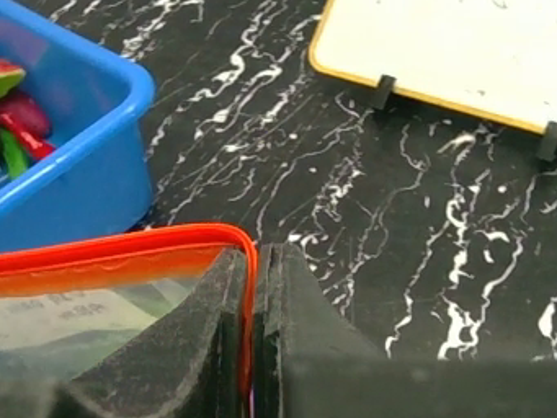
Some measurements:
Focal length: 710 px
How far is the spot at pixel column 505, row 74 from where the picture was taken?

Its depth is about 56.8 centimetres.

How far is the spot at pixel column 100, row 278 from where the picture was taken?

Its depth is about 16.1 centimetres.

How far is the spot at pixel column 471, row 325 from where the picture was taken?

Its depth is about 47.7 centimetres.

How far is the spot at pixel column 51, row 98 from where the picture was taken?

Its depth is about 65.1 centimetres.

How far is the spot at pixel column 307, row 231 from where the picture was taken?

Its depth is about 55.7 centimetres.

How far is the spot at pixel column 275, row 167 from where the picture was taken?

Its depth is about 61.0 centimetres.

